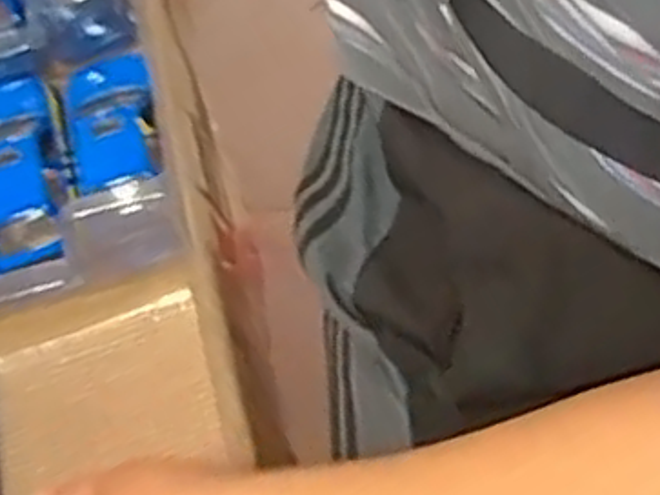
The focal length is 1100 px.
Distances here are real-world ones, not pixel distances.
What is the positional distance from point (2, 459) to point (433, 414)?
277 mm

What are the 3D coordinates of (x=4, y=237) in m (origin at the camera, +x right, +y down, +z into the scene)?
(-0.174, -0.006, 0.619)

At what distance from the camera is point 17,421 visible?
1.915 feet

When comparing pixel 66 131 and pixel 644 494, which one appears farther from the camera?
pixel 66 131

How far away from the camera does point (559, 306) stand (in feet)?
1.175

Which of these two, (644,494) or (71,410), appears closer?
(644,494)

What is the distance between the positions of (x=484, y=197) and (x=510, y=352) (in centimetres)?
5.5

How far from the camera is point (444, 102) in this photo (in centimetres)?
41.0

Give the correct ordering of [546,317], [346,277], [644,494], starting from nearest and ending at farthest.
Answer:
[644,494]
[546,317]
[346,277]

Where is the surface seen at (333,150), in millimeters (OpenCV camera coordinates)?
(2, -42, 481)

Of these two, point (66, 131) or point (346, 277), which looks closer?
point (346, 277)

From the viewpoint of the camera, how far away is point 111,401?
58.3cm

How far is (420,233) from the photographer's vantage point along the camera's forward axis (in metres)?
0.420

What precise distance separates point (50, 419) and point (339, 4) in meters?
0.272

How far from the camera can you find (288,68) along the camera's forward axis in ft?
3.253

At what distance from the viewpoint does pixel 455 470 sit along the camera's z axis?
0.334 m

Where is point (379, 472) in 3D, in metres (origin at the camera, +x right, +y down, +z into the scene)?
(0.016, 0.071, 0.352)

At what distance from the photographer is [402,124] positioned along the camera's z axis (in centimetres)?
40.0

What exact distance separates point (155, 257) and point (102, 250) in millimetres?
28

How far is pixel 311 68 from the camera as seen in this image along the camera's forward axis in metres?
0.993

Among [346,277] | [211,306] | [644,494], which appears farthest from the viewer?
[211,306]

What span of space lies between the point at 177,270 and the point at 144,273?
0.062ft

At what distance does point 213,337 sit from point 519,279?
6.68 inches
